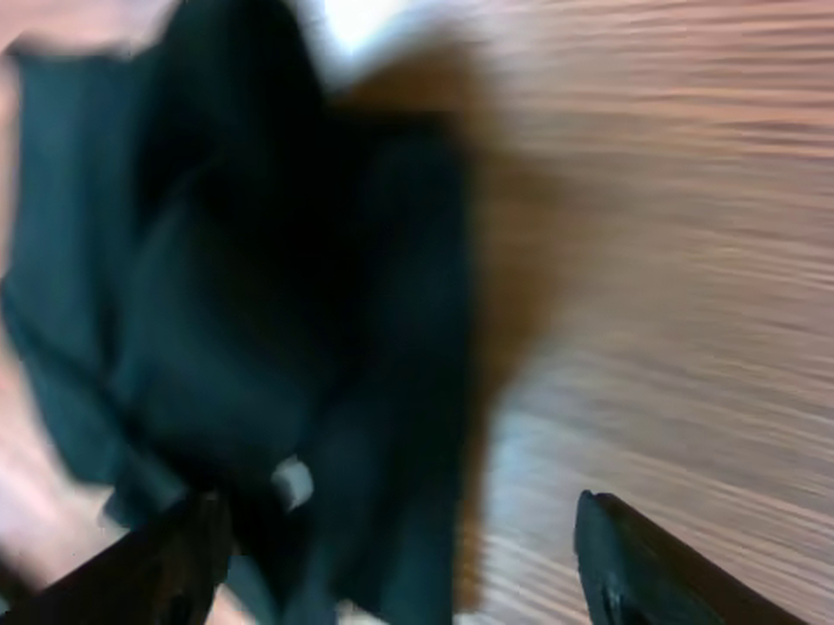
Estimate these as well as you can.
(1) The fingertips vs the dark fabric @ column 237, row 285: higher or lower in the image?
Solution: Lower
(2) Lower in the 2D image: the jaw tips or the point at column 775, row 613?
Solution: The point at column 775, row 613
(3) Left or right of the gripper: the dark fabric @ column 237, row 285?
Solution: Left
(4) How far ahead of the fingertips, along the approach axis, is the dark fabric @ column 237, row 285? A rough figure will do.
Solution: 3 in
